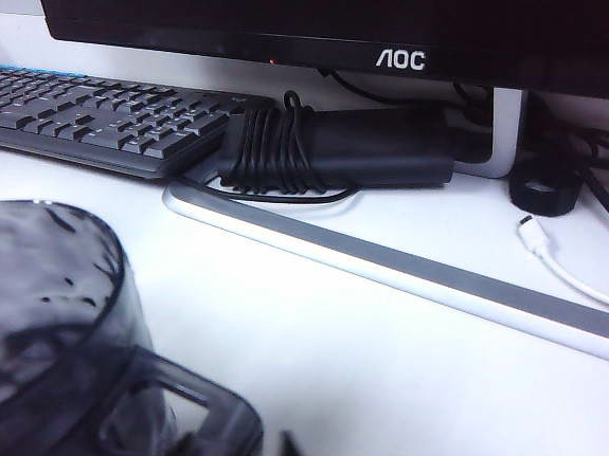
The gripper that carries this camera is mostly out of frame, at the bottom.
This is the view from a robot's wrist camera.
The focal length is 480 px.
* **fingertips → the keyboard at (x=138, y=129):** 0.288 m
